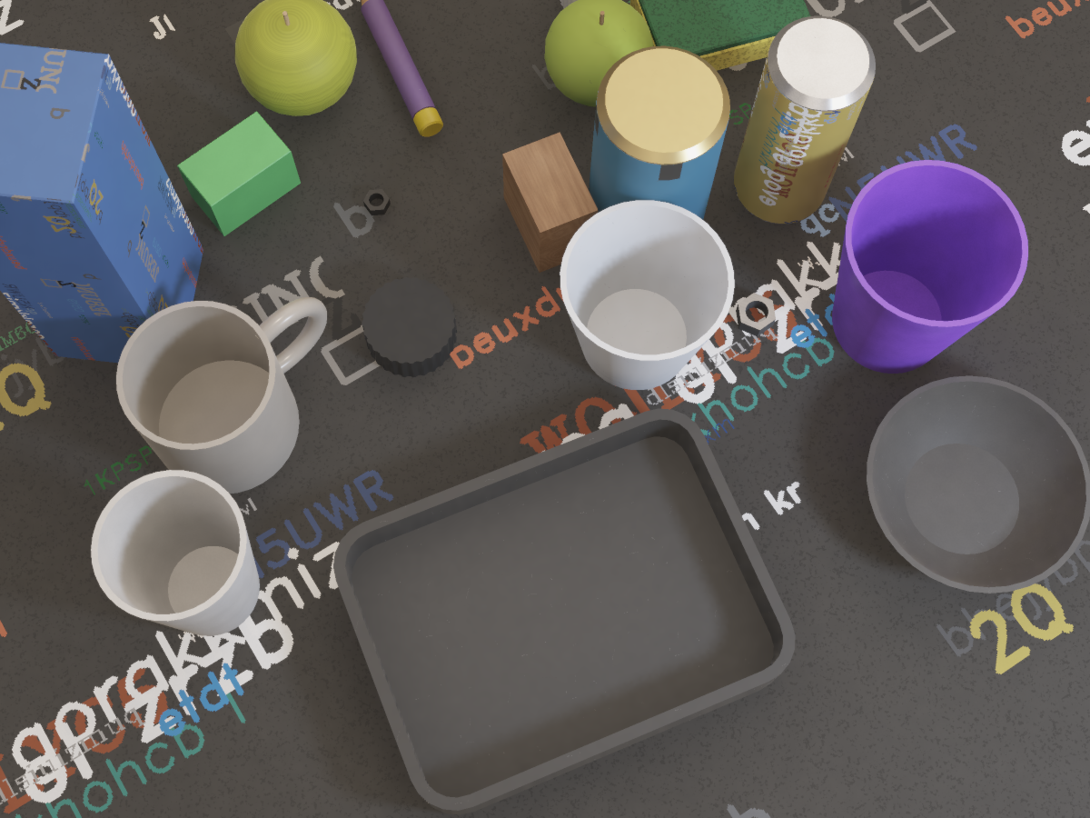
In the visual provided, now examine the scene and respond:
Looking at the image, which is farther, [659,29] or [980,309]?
[659,29]

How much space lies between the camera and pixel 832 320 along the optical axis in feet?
2.707

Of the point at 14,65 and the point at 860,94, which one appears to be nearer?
the point at 14,65

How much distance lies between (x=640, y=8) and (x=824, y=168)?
162 millimetres

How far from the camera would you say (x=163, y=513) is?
725mm

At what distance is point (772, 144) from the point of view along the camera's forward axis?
0.768 meters

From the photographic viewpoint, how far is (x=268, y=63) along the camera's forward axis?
2.663 feet

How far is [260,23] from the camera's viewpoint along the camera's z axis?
2.673 feet

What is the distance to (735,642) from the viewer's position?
0.766 m

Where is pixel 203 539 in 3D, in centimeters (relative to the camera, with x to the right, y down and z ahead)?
(-17.6, 6.7, 76.8)

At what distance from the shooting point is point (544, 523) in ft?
2.576

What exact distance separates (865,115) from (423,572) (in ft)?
1.211

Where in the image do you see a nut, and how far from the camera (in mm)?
[376, 195], 845 mm

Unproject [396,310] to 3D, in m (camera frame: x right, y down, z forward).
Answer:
(-0.080, -0.053, 0.803)

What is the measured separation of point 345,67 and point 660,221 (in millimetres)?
203

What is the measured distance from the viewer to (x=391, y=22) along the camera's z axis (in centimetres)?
87.0

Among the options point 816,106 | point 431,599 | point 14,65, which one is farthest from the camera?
point 431,599

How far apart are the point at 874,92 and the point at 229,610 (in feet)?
1.551
